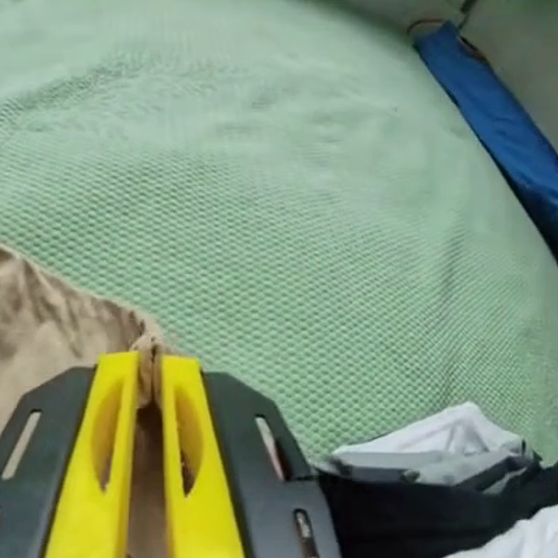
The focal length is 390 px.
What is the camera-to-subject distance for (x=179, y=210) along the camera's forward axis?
314mm

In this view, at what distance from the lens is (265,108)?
0.473m

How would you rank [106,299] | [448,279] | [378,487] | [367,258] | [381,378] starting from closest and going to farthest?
[378,487] → [106,299] → [381,378] → [367,258] → [448,279]

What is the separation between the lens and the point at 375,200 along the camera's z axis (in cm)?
46.0

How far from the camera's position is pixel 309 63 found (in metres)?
0.618

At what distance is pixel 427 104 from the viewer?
2.532ft

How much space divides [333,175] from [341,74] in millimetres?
308

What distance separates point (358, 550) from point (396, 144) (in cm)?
56.0

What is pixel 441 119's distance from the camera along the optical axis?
2.488 feet

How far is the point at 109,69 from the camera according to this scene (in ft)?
1.302

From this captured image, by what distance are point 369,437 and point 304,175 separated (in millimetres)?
266

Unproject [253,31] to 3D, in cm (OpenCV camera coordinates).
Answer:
(-1.5, -41.9, 61.4)

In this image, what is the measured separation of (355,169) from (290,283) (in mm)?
224

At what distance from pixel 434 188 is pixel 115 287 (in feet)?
1.563

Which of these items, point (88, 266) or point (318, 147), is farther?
point (318, 147)

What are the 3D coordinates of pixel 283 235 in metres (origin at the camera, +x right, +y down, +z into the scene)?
(0.004, -0.038, 0.352)

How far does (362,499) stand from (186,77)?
1.541 feet

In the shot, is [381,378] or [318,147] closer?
[381,378]

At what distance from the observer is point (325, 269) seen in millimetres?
353

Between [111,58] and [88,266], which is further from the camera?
[111,58]

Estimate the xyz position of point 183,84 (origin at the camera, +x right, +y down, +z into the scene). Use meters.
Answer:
(-0.096, -0.232, 0.433)

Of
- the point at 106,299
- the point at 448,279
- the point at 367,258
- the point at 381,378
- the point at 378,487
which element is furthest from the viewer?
the point at 448,279

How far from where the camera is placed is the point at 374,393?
0.305m
